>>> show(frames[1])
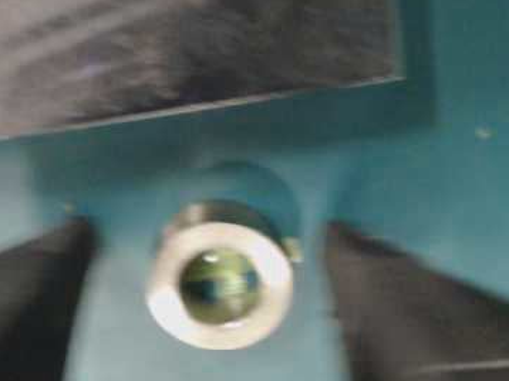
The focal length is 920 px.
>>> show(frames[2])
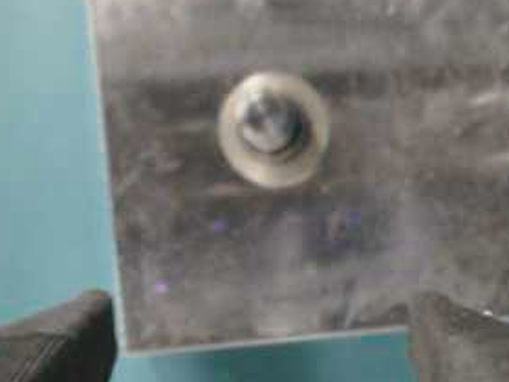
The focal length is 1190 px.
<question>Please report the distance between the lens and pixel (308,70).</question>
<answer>roughly 0.297 m</answer>
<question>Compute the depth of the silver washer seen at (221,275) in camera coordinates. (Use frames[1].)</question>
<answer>roughly 0.168 m</answer>
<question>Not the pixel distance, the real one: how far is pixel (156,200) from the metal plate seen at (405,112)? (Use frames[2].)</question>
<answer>roughly 0.065 m</answer>
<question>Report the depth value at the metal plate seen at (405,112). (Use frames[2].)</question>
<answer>roughly 0.295 m</answer>
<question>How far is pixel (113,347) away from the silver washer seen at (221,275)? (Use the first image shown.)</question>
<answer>roughly 0.025 m</answer>
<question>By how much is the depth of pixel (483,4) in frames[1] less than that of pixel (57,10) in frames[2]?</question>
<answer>0.172 m</answer>
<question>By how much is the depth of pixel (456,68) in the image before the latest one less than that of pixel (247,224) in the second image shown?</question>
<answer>0.140 m</answer>
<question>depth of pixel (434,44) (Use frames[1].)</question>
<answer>roughly 0.155 m</answer>
